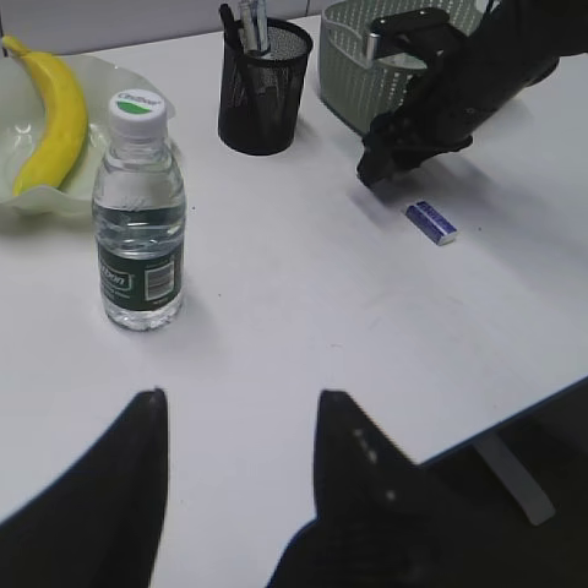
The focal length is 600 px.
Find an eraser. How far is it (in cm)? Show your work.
Location: (422, 214)
Edges: (412, 205), (450, 241)
Apparent size = √((450 − 412)² + (241 − 205)²) = 52 px
True size ≈ 4.6 cm
Distance from the camera = focal length × true size / apparent size = 600 × 4.6 / 52 = 53.1 cm
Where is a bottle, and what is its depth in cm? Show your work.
Location: (139, 207)
Edges: (93, 210), (185, 210)
Apparent size = 185 − 93 = 92 px
True size ≈ 5.5 cm
Distance from the camera = focal length × true size / apparent size = 600 × 5.5 / 92 = 35.9 cm
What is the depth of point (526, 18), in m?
0.381
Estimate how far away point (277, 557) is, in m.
0.336
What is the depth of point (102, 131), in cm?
58.1
